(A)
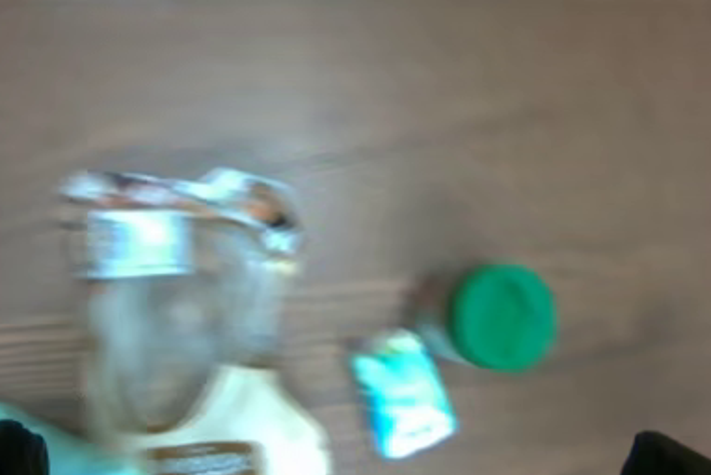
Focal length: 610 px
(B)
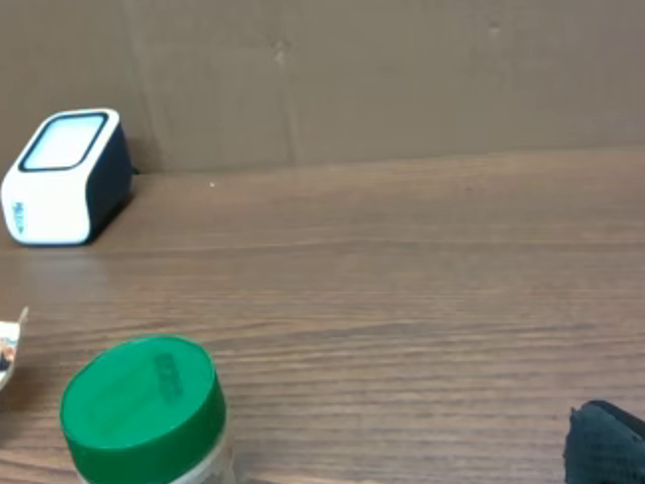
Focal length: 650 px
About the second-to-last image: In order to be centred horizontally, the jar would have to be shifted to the left.
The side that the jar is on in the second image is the left.
